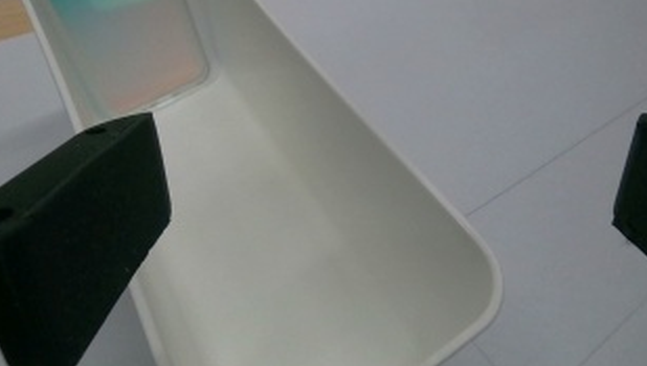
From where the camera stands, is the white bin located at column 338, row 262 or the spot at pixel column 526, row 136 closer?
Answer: white bin located at column 338, row 262
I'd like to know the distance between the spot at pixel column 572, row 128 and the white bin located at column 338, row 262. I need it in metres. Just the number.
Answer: 0.196
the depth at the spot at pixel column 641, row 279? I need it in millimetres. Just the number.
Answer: 237
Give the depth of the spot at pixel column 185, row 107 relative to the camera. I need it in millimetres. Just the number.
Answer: 306
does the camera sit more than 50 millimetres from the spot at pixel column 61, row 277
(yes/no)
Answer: Yes
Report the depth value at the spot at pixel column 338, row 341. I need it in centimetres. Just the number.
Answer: 21.6
